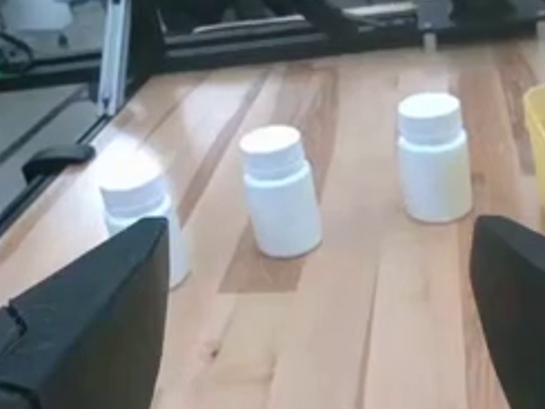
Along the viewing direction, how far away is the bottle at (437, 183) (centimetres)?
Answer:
42.1 cm
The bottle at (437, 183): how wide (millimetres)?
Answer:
39 mm
